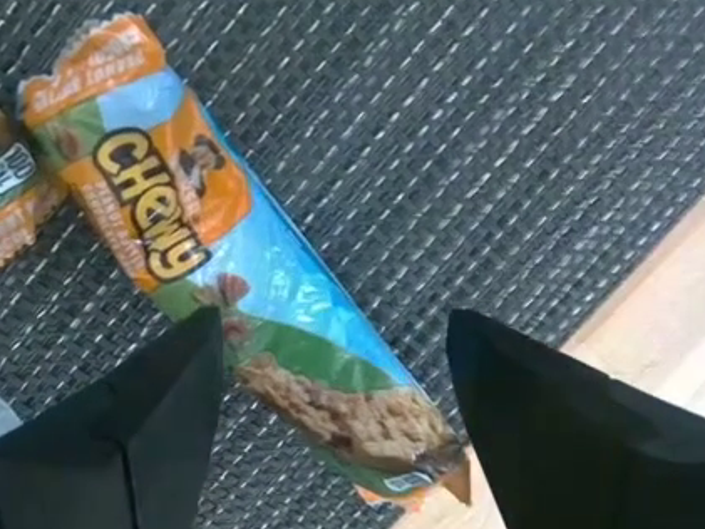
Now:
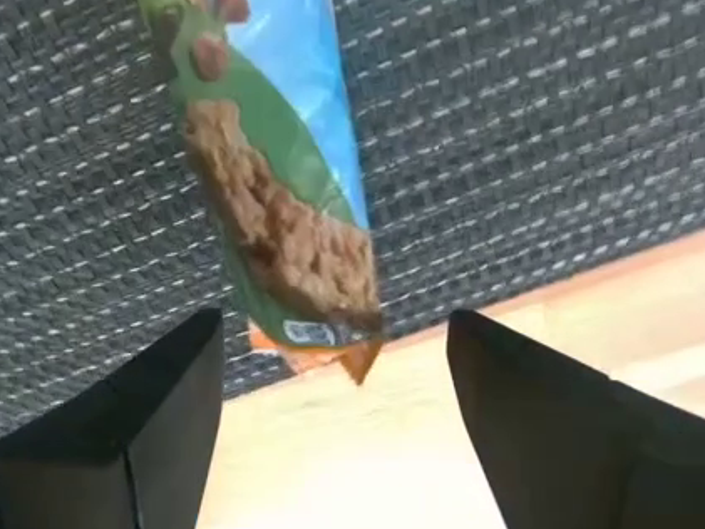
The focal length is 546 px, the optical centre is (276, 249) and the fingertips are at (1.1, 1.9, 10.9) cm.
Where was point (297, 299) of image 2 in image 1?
[385, 463]
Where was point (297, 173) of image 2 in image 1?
[335, 374]
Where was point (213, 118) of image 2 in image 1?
[257, 369]
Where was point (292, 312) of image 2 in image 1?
[386, 473]
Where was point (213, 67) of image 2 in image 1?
[241, 337]
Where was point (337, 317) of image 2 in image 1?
[422, 462]
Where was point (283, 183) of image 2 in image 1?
[330, 387]
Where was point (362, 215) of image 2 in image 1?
[398, 370]
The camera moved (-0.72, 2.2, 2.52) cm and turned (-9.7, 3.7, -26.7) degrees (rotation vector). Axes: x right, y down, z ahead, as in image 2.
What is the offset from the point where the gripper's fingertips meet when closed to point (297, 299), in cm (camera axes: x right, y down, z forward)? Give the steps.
Same point in image 1: (385, 463)
Lens distortion: small
Corrected for the turn = (385, 463) rotated by (9.7, -3.7, 26.7) degrees = (264, 381)
Shift in y = 381 - 299 = 82 px
Pixels from centre = 381 - 249 = 132 px
Depth = (focal length · move down - pixels from centre · move ahead) / shift = (546 · 2.2 - 132 · 2.52) / 82 = (1201.2 - 332.64) / 82 = 868.56 / 82 = 10.6 cm
Right of the camera = (x - centre x) · depth / focal length = (297 - 276) · 10.6 / 546 = 0.4 cm
Down from the camera = (y - centre y) · depth / focal length = (299 - 249) · 10.6 / 546 = 1.0 cm
From the fingertips = (right, down, depth) - fingertips = (0.4, 1.0, 10.6) - (1.1, 1.9, 10.9) = (-0.7, -0.9, -0.3) cm
Between the fingers? yes
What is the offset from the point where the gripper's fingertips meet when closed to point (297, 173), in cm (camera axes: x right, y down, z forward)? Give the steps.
Same point in image 1: (335, 374)
Lens distortion: small
Corrected for the turn = (335, 374) rotated by (9.7, -3.7, 26.7) degrees = (260, 287)
Shift in y = 287 - 173 = 114 px
Pixels from centre = 287 - 249 = 38 px
Depth = (focal length · move down - pixels from centre · move ahead) / shift = (546 · 2.2 - 38 · 2.52) / 114 = (1201.2 - 95.76) / 114 = 1105.44 / 114 = 9.7 cm
Right of the camera = (x - centre x) · depth / focal length = (297 - 276) · 9.7 / 546 = 0.4 cm
Down from the camera = (y - centre y) · depth / focal length = (173 - 249) · 9.7 / 546 = -1.4 cm
From the fingertips = (right, down, depth) - fingertips = (0.4, -1.4, 9.7) - (1.1, 1.9, 10.9) = (-0.7, -3.3, -1.2) cm
Between the fingers? no
